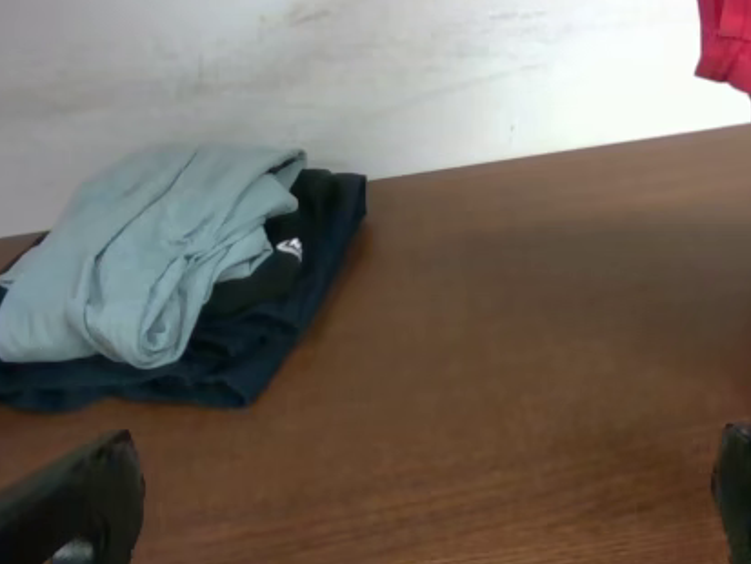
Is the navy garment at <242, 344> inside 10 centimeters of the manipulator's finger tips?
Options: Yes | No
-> No
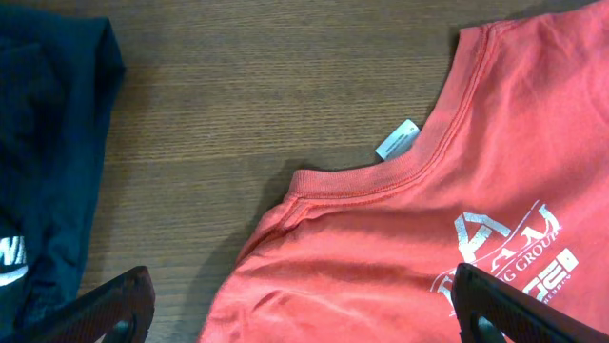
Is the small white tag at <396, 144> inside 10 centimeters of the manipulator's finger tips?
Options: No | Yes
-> No
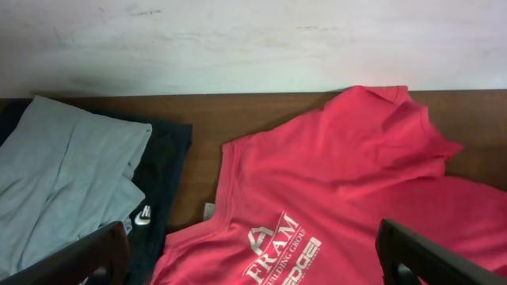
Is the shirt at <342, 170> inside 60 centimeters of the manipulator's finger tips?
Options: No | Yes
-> Yes
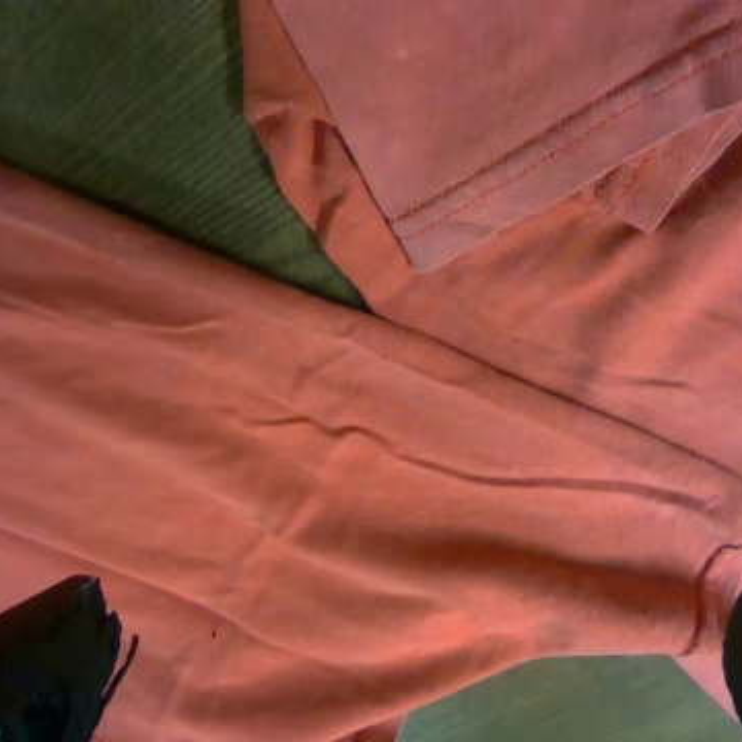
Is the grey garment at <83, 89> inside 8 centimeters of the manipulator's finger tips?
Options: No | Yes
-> No
